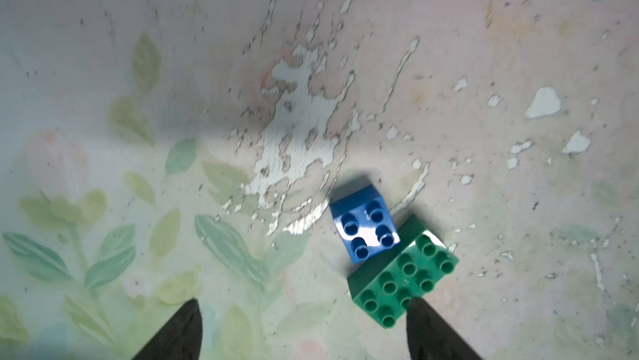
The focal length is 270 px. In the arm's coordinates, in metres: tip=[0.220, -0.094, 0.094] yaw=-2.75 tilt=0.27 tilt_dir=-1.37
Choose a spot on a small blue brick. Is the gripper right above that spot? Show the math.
Small blue brick: at (363, 223)
Going straight down, the gripper lands at: (297, 200)
Gap right in the picture ≈ 0.039 m
Gap up in the picture ≈ -0.007 m
Picture right, in the arm's axes = (cos(yaw), sin(yaw)) = (cos(-2.75), sin(-2.75)) = (-0.924, -0.382)
Picture up, in the arm's axes = (-sin(yaw), cos(yaw)) = (0.382, -0.924)
Move = gap right × picture right + gap up × picture up = 0.039 × (-0.924, -0.382) + (-0.007) × (0.382, -0.924) = (-0.039, -0.008) m
Goal = tip + move = (0.220, -0.094) + (-0.039, -0.008) = (0.181, -0.102) m
Length of the move = √((-0.039)² + (-0.008)²) = 0.040 m
Lined up (within 0.02 m)? 0.040 ≥ 0.02, so no
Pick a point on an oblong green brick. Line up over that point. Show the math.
Oblong green brick: at (402, 281)
Going straight down, the gripper lands at: (297, 200)
Gap right in the picture ≈ 0.065 m
Gap up in the picture ≈ -0.044 m
Picture right, in the arm's axes = (cos(yaw), sin(yaw)) = (cos(-2.75), sin(-2.75)) = (-0.924, -0.382)
Picture up, in the arm's axes = (-sin(yaw), cos(yaw)) = (0.382, -0.924)
Move = gap right × picture right + gap up × picture up = 0.065 × (-0.924, -0.382) + (-0.044) × (0.382, -0.924) = (-0.077, 0.016) m
Goal = tip + move = (0.220, -0.094) + (-0.077, 0.016) = (0.143, -0.078) m
Length of the move = √((-0.077)² + 0.016²) = 0.079 m
Lined up to begin with (within 0.02 m)? 0.079 ≥ 0.02, so no
